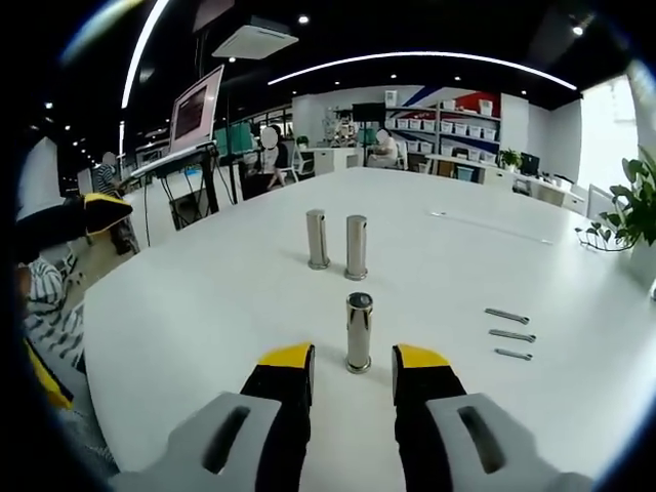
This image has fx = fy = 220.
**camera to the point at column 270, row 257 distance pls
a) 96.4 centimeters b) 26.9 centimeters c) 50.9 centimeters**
b

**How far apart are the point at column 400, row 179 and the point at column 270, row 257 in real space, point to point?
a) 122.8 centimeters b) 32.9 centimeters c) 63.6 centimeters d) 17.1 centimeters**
c

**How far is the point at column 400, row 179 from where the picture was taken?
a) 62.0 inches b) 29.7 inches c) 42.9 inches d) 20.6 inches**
b

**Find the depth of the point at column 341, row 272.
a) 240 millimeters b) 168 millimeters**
a

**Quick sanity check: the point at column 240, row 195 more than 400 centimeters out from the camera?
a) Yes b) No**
b

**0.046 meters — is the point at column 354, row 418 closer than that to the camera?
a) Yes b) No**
b

